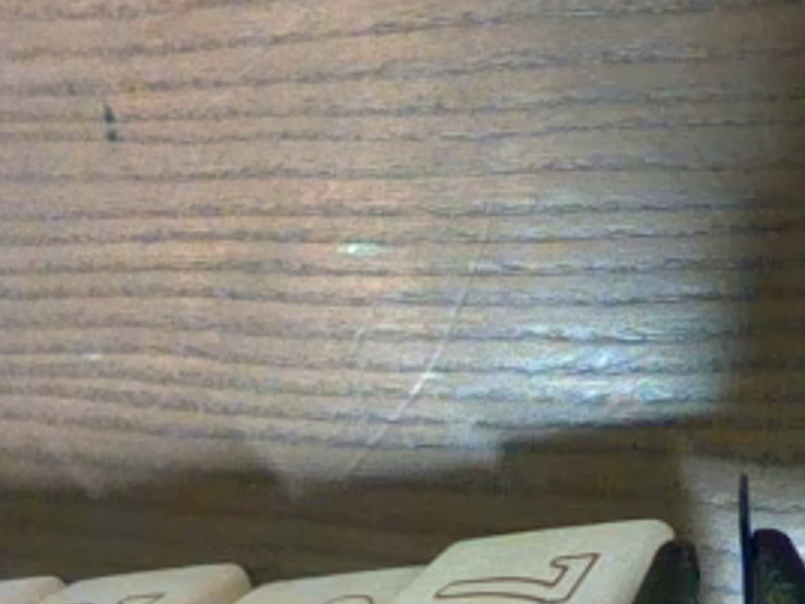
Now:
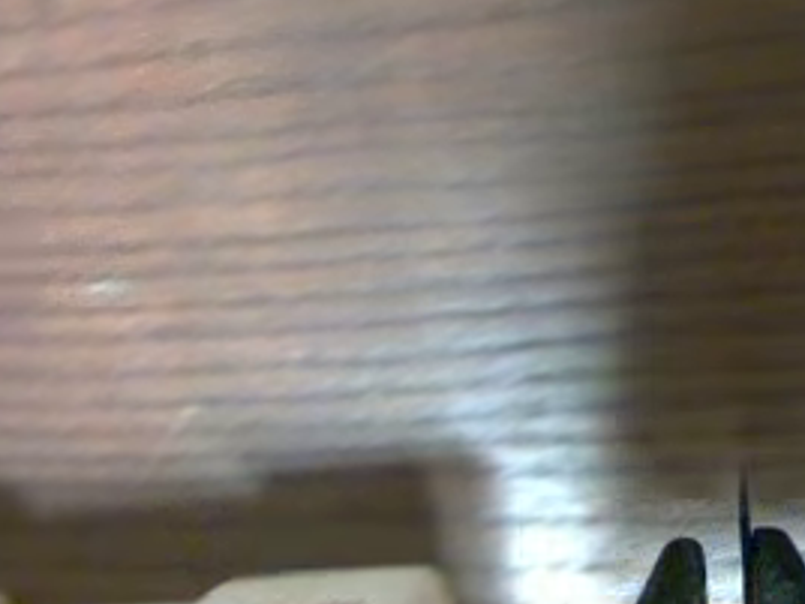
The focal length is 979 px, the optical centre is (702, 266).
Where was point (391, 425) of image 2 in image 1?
[630, 401]
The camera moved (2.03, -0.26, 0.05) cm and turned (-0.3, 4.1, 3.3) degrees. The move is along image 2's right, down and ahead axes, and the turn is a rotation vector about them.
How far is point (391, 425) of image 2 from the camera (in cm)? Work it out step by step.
In image 1: (630, 401)
Lens distortion: small
With the camera's turn undone = (630, 401) rotated by (0.3, -4.1, -3.3) degrees = (567, 403)
Disparity in x = 567 - 391 = 176 px
Pixels from centre = 567 - 702 = -135 px
Depth = (focal length · move right - pixels from centre · move ahead) / disparity = (979 · 2.03 - (-135) · 0.05) / 176 = (1987.37 - (-6.75)) / 176 = 1994.12 / 176 = 11.3 cm
